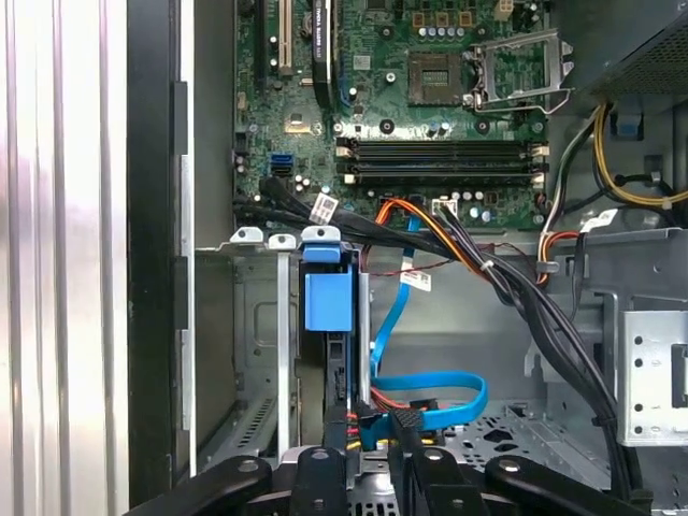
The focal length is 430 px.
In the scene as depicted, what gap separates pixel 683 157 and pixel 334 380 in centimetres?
33.2

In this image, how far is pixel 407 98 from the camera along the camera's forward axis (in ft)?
1.09

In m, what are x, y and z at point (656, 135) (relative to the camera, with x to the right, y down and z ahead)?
(0.254, -0.104, 0.340)

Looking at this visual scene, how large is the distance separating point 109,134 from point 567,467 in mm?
412

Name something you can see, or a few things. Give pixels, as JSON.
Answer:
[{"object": "blue cable", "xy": [429, 383]}]

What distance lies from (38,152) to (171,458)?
314 millimetres

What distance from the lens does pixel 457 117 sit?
333 millimetres

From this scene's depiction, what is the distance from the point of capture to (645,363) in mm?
188

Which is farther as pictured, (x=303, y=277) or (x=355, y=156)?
(x=355, y=156)

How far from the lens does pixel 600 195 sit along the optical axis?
33.4cm

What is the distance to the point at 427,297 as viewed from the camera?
35.3cm

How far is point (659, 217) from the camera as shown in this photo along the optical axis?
30.1 centimetres

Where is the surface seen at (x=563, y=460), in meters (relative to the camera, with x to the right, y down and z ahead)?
(0.129, 0.115, 0.246)

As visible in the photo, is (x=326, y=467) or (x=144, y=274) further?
(x=144, y=274)

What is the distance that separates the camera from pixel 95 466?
35.6 cm

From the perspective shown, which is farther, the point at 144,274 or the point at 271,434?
the point at 271,434

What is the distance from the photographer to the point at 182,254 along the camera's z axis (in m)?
0.18

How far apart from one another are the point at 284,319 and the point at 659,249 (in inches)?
7.44
